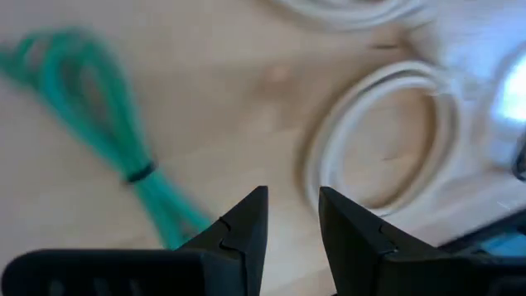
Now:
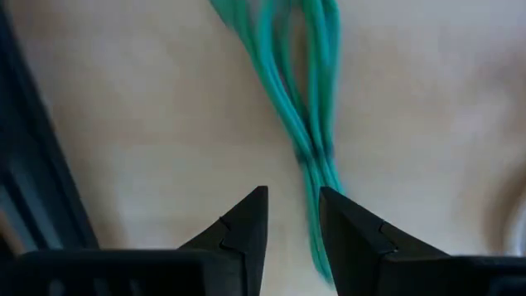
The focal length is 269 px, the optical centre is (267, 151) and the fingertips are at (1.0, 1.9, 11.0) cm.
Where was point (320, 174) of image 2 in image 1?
[152, 186]
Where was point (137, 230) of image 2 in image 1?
out of view
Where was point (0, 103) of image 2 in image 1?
out of view
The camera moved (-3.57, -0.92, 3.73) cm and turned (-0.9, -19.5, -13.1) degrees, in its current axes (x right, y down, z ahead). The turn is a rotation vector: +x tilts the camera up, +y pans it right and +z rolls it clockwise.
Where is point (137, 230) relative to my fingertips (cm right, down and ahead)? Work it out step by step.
Same point in image 1: out of view, so can't triangulate
Depth ≈ 16.0 cm
Right of the camera = (x - centre x) × depth / focal length = (137 - 267) × 16.0 / 269 = -7.7 cm
Down from the camera = (y - centre y) × depth / focal length = (230 - 151) × 16.0 / 269 = 4.7 cm
From the fingertips = (right, down, depth) - fingertips = (-7.7, 4.7, 16.0) - (1.0, 1.9, 11.0) = (-8.7, 2.8, 5.0) cm
Between the fingers? no
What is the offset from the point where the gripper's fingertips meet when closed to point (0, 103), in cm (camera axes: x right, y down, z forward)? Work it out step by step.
Same point in image 1: out of view, so can't triangulate
Depth ≈ 11.1 cm
Right of the camera ≈ -11.2 cm
Down from the camera ≈ -2.0 cm
From the fingertips = (right, down, depth) - fingertips = (-11.2, -2.0, 11.1) - (1.0, 1.9, 11.0) = (-12.2, -3.9, 0.1) cm
Between the fingers? no
